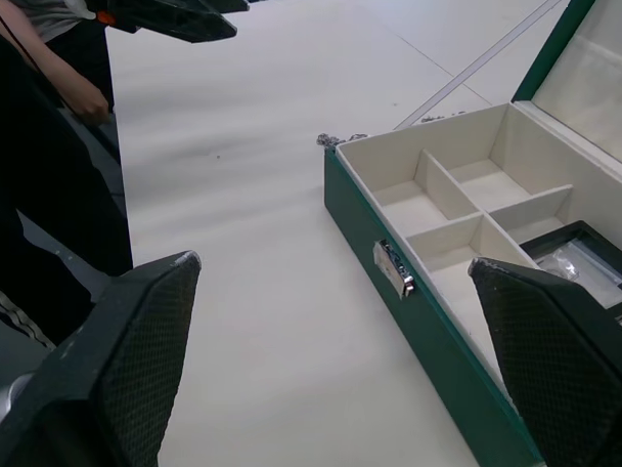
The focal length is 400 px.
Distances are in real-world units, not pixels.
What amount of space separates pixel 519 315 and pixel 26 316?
0.97m

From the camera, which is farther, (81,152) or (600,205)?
(81,152)

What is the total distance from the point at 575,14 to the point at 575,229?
157 millimetres

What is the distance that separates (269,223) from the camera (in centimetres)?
32.7

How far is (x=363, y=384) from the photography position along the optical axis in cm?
23.7

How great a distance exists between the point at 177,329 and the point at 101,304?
2.0cm

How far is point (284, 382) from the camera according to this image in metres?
0.24

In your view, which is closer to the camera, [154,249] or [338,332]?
[338,332]

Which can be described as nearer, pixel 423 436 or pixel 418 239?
pixel 423 436

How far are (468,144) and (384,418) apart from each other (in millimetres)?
238

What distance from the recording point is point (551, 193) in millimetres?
292

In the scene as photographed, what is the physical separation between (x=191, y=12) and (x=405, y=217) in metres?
0.21

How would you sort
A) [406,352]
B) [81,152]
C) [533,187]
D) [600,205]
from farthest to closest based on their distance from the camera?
1. [81,152]
2. [533,187]
3. [600,205]
4. [406,352]

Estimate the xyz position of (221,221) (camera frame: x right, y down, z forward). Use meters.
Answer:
(-0.074, -0.010, 0.330)

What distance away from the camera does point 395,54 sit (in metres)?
0.52

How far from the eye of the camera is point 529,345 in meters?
0.08

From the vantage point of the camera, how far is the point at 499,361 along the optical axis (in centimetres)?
9.2

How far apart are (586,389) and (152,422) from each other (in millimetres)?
73

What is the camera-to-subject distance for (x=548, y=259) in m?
0.28

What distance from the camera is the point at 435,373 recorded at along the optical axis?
8.98 inches

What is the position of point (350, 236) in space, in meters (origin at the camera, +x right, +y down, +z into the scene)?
(0.029, 0.002, 0.301)

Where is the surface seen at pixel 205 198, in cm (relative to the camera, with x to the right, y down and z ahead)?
(-9.3, -3.1, 35.0)

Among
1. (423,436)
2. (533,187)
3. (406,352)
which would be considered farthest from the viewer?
(533,187)
